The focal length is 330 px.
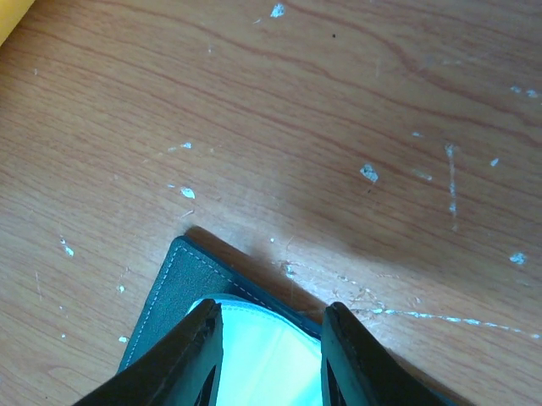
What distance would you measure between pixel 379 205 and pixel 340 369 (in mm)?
55

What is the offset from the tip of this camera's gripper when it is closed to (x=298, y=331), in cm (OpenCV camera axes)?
(0.9, 1.5, 2.4)

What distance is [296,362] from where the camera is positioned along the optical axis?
4.87 inches

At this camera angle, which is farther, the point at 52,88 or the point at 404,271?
the point at 52,88

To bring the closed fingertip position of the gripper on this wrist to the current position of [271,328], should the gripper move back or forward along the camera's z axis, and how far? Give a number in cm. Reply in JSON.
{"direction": "forward", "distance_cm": 2.6}

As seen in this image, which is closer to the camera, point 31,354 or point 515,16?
point 515,16

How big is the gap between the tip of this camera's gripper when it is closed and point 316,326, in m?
0.037

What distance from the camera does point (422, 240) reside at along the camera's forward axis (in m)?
0.109

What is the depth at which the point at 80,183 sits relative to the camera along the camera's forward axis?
14.5 cm

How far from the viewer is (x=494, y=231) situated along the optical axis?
0.102 m

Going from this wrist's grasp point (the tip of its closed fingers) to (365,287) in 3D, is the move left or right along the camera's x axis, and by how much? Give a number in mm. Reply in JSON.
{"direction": "right", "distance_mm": 32}

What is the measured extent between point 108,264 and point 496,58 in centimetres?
16.4

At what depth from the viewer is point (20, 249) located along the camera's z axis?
16.5cm

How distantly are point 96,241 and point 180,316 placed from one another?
52mm

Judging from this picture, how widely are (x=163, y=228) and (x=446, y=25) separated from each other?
0.121 metres

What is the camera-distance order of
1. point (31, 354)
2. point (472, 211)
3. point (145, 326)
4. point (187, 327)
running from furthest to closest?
point (31, 354), point (145, 326), point (472, 211), point (187, 327)

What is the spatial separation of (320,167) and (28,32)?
0.433ft

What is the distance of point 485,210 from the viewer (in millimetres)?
101

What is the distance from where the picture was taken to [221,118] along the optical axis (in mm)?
119

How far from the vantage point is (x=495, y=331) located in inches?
4.26

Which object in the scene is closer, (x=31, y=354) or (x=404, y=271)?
(x=404, y=271)

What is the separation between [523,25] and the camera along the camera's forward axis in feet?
0.290

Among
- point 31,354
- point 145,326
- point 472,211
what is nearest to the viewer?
point 472,211

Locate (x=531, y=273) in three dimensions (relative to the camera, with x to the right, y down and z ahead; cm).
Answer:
(8.1, 2.2, 10.1)

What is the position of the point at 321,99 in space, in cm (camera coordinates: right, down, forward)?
(1.6, -3.3, 10.8)

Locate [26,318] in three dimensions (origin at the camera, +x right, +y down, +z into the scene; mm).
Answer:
(-131, 63, 176)
